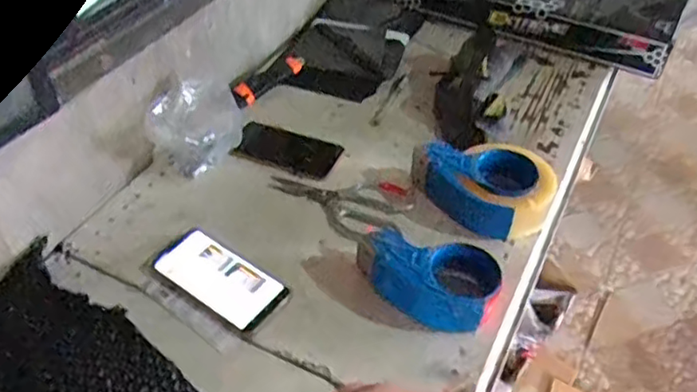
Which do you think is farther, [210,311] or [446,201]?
[446,201]

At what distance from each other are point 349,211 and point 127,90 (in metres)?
0.324

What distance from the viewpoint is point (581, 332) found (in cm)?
163.4

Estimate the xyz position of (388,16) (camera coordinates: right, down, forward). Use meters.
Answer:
(0.078, -0.351, 1.230)

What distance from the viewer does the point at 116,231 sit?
803mm

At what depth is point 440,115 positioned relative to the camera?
0.977 metres

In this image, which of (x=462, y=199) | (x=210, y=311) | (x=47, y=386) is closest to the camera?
(x=47, y=386)

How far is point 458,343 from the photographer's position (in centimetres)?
67.2

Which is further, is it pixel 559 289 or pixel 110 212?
pixel 559 289

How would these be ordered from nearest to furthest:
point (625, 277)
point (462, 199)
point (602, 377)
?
point (462, 199) < point (602, 377) < point (625, 277)

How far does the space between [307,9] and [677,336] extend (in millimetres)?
1241

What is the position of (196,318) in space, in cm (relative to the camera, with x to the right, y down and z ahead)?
(-16.9, 13.6, 70.0)

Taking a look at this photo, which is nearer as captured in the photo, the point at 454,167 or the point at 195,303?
the point at 195,303

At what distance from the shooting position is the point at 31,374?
62.1 cm

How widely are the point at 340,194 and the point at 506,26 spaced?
49.6cm

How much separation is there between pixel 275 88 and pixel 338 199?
27.9 cm

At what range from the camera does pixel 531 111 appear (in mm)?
995

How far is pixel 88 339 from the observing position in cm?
64.2

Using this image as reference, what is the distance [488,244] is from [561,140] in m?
0.251

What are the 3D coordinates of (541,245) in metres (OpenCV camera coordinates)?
(0.242, 0.063, 0.794)

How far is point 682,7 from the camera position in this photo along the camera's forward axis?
103.4cm

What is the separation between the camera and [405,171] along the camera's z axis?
2.870ft
